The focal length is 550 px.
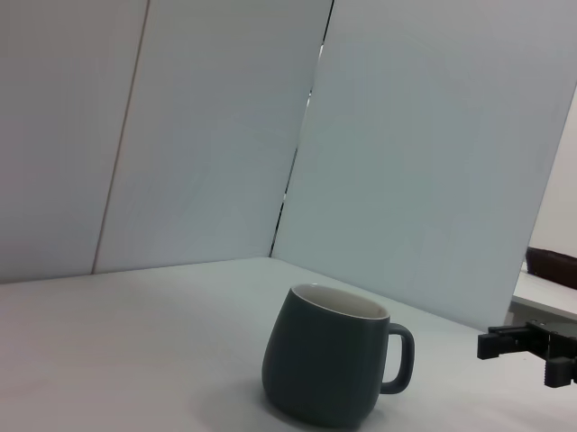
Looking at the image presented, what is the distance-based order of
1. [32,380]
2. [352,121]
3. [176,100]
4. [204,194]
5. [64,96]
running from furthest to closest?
[352,121] → [204,194] → [176,100] → [64,96] → [32,380]

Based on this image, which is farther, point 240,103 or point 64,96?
point 240,103

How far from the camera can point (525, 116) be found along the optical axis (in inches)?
30.09

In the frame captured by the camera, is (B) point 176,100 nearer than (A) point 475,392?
No

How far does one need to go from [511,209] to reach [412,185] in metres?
0.14

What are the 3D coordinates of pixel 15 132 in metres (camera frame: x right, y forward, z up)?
(-0.241, 0.501, 0.078)

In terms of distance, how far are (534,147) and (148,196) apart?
1.710 ft

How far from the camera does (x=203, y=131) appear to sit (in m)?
0.71

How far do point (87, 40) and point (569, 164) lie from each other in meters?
1.86

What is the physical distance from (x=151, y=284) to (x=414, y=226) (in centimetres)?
41.1

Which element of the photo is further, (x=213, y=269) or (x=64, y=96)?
(x=213, y=269)

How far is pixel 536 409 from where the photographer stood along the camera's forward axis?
541mm

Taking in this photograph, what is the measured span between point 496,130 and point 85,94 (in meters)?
0.55

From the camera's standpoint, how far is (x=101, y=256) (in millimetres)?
633

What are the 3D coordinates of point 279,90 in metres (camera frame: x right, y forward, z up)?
(-0.005, 0.817, 0.191)

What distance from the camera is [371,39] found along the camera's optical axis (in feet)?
2.83

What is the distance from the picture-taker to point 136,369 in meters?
0.43

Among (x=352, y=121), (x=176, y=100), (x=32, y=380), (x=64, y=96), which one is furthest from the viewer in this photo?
(x=352, y=121)

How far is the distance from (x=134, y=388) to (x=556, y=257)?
1.76 metres

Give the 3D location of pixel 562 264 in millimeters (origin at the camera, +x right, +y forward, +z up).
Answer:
(917, 1821, -151)

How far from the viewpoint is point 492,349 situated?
46.8 cm

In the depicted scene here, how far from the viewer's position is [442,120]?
32.14 inches

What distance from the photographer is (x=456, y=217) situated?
2.664ft
